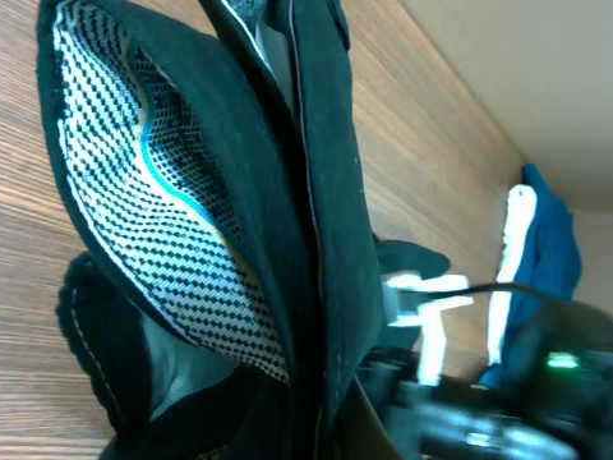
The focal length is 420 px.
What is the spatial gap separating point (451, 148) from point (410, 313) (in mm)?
377

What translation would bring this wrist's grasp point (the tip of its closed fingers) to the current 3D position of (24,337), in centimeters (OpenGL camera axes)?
(-16.3, -2.8, -14.4)

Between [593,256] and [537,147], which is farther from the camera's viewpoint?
[593,256]

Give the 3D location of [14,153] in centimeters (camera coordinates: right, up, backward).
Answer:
(-16.6, 4.3, -23.7)

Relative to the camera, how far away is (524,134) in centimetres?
71.1

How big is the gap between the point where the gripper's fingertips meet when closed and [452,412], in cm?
21.3

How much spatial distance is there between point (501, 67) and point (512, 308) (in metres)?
0.398

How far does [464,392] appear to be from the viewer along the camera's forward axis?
0.274 meters

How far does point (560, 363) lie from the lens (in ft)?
0.749

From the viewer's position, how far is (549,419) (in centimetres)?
24.0

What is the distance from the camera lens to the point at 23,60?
241 mm

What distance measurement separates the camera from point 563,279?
0.822 m

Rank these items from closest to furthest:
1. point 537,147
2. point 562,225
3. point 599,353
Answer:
point 599,353 → point 537,147 → point 562,225

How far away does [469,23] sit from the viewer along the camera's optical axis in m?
0.507

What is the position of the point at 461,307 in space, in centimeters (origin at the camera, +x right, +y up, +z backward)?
(22.8, -11.4, -60.3)

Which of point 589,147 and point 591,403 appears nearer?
point 591,403

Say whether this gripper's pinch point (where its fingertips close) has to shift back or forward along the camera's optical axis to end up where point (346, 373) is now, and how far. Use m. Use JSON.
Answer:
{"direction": "back", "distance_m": 0.019}

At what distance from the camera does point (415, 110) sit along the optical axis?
52.5 cm

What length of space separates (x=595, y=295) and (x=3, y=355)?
1003 millimetres

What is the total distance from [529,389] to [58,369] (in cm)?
28.2

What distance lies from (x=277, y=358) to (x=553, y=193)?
97.1 cm

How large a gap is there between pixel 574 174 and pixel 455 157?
14.27 inches

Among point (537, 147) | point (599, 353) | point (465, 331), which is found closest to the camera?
point (599, 353)

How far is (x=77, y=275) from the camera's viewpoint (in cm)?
25.3

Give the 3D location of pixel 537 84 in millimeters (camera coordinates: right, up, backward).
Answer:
(330, 207, -580)

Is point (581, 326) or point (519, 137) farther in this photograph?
point (519, 137)

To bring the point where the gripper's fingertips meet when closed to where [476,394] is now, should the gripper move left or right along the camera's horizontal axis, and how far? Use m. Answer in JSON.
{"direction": "right", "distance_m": 0.113}
